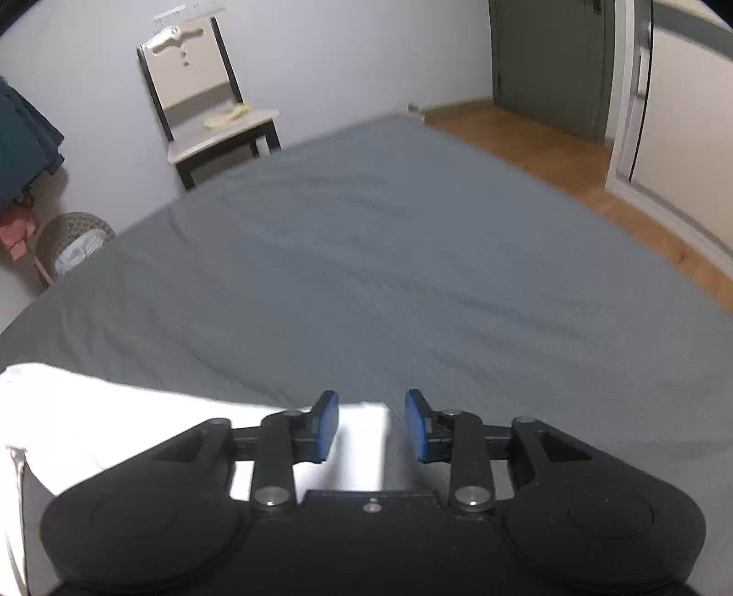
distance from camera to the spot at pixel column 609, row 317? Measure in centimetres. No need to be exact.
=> 21cm
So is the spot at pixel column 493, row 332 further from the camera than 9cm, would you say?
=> yes
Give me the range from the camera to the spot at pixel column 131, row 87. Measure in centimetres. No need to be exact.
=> 94cm
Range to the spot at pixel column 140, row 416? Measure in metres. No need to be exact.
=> 0.20m
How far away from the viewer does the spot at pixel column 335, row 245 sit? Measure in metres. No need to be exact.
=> 0.30m
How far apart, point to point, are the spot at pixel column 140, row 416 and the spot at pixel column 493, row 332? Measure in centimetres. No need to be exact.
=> 26cm
